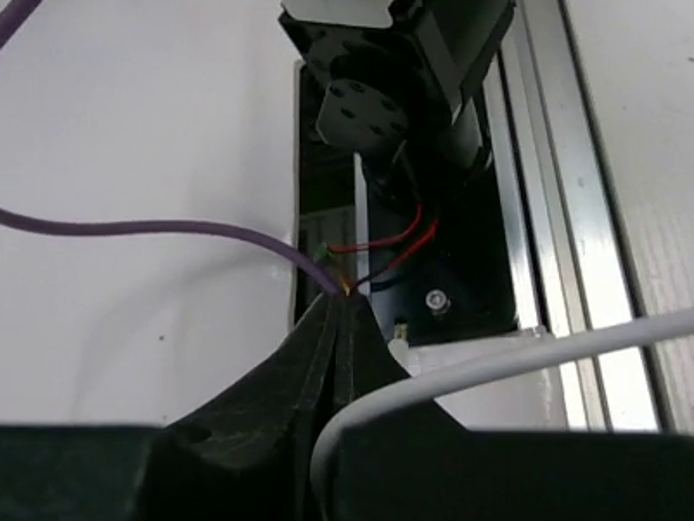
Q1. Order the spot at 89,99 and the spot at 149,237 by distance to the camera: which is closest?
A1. The spot at 149,237

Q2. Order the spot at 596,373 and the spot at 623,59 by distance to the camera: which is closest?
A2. The spot at 596,373

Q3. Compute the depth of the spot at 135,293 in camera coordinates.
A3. 39.9 cm

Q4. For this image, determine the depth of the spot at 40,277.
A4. 43.0 cm

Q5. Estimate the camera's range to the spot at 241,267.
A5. 38.3 cm

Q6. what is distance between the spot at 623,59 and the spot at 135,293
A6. 30.6 cm

